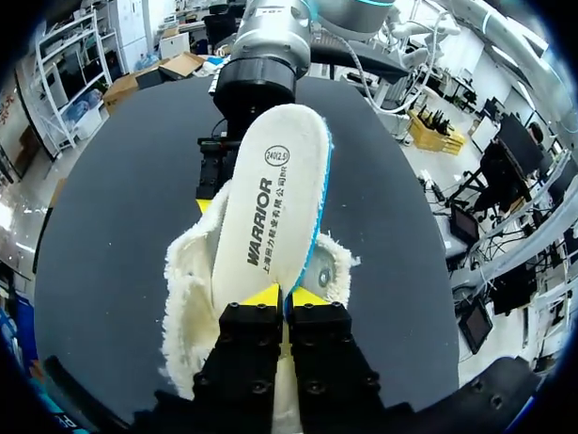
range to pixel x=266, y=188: 11.9 centimeters
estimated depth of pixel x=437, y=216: 82.0 centimeters
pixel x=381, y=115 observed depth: 132.9 centimeters
